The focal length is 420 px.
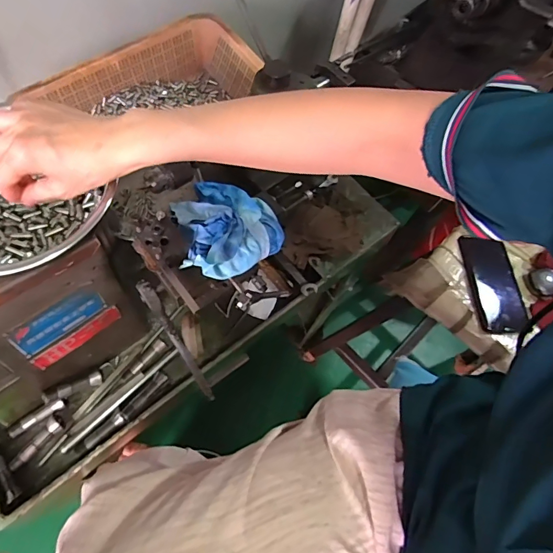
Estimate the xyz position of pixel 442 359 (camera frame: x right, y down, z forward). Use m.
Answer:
(0.493, 0.239, 1.400)

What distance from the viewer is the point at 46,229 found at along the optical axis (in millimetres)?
353

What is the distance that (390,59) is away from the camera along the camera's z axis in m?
0.93

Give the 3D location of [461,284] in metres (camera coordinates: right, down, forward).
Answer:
(0.284, 0.005, 0.712)

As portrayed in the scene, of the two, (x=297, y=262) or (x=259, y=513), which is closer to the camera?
(x=259, y=513)

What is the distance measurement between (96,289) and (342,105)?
0.32 metres

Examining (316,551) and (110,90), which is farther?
(110,90)

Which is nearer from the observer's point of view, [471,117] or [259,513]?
[471,117]

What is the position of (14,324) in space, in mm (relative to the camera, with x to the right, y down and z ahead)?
(-263, 47, 395)

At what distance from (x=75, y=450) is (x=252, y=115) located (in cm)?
48.8

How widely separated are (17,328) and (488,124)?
43.7cm

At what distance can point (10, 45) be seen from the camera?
0.62 metres

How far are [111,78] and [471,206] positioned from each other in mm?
637

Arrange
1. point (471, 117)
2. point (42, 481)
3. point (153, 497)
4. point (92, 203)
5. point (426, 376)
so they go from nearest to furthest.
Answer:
point (471, 117) < point (92, 203) < point (153, 497) < point (42, 481) < point (426, 376)

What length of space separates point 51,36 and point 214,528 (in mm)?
769

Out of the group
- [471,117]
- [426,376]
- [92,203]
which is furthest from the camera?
[426,376]

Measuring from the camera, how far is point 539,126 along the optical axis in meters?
0.25

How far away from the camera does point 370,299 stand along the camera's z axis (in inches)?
56.67

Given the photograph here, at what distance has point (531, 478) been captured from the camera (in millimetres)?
270

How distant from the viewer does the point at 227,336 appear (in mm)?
643

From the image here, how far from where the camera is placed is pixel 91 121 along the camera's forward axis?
11.48 inches

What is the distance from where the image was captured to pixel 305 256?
66.3 centimetres

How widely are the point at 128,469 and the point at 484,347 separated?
53.2 centimetres
